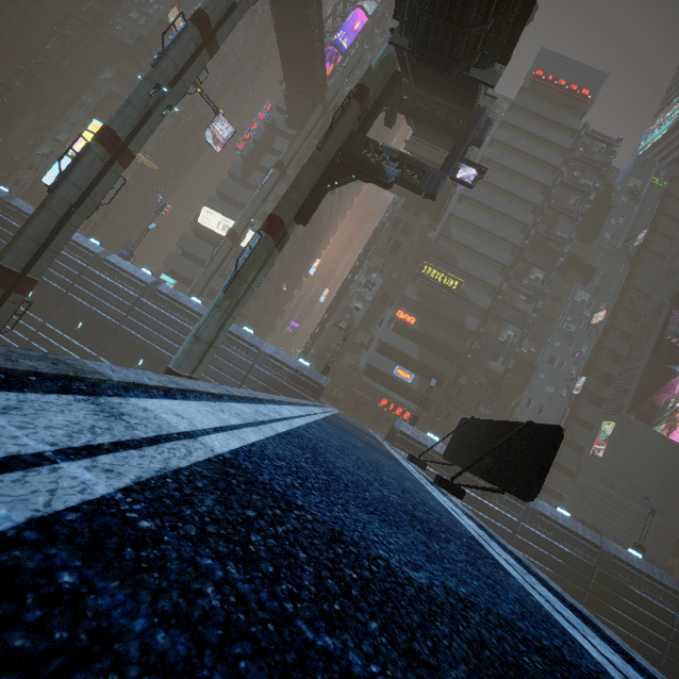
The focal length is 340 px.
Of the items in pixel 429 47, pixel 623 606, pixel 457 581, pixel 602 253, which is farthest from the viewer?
pixel 602 253

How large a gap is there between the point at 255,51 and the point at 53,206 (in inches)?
2414

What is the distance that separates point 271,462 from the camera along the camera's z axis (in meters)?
2.44

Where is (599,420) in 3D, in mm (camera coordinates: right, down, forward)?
(30777, 9632, 40281)

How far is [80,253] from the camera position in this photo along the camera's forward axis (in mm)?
31375

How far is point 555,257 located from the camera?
146 ft

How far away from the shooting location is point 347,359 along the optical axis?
4119 cm

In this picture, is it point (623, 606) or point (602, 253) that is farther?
point (602, 253)

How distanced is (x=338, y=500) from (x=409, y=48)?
20.7m

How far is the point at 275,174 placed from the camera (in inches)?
1388

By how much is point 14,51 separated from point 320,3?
68.8 metres

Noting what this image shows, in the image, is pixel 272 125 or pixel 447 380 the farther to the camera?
pixel 272 125

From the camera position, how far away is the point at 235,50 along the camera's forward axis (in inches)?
2215

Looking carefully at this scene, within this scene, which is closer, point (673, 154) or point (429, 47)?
point (429, 47)

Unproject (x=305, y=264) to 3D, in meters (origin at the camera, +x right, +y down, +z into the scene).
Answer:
(-5.47, -12.24, 55.59)

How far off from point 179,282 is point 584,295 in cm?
5031

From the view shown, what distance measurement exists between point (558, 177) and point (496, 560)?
2051 inches

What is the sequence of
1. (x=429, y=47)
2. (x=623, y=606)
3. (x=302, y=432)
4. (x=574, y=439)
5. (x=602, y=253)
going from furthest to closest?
1. (x=602, y=253)
2. (x=574, y=439)
3. (x=623, y=606)
4. (x=429, y=47)
5. (x=302, y=432)

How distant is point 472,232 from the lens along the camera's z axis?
41126 mm

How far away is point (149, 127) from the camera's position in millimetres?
20157

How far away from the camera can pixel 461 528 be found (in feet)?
14.7

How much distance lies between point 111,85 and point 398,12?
56901 mm

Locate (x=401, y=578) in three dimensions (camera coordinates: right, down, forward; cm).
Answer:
(32, 122, 173)
